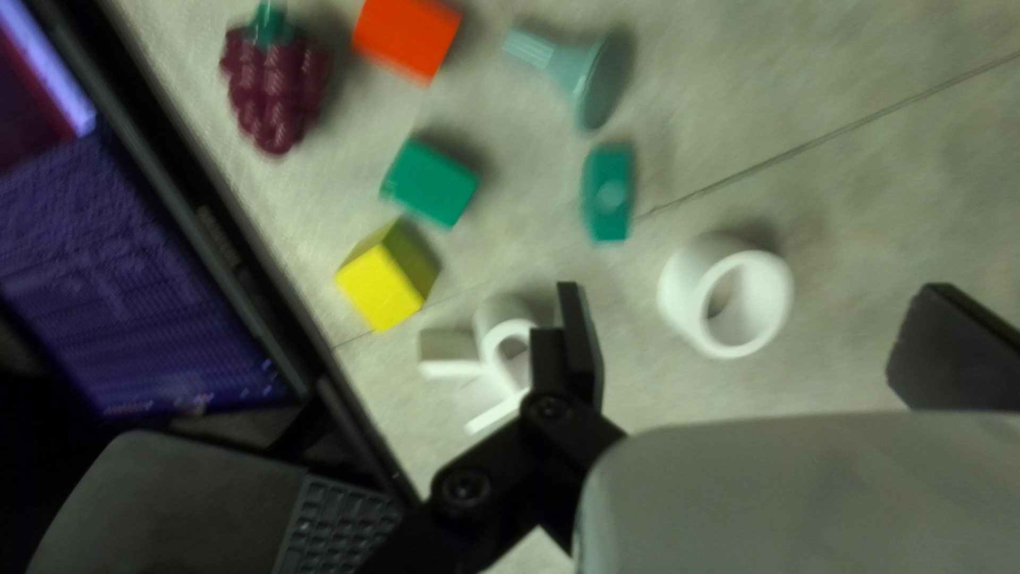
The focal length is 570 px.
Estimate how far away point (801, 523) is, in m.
0.067
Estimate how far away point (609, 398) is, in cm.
37.8
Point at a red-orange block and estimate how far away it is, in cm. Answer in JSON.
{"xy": [405, 28], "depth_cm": 25.5}
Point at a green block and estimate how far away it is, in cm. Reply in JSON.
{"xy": [430, 184], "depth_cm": 28.1}
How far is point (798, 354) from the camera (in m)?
0.392
